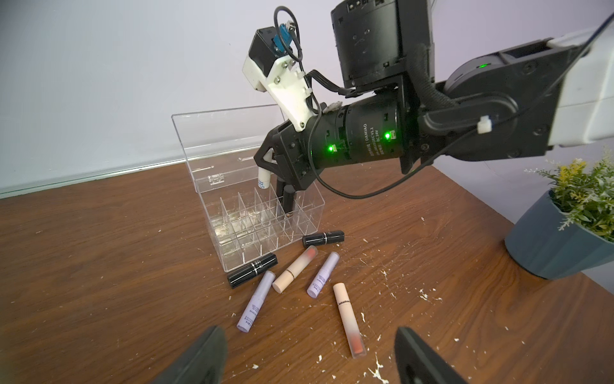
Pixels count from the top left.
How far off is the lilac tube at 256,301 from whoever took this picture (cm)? ~29.4 cm
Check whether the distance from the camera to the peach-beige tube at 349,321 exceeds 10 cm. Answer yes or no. Yes
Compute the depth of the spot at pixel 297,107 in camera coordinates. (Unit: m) ~0.235 m
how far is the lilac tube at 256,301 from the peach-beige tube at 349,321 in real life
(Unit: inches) ~5.1 in
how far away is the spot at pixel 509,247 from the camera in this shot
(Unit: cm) ~45.4 cm
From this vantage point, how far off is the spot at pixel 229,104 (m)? ~0.503 m
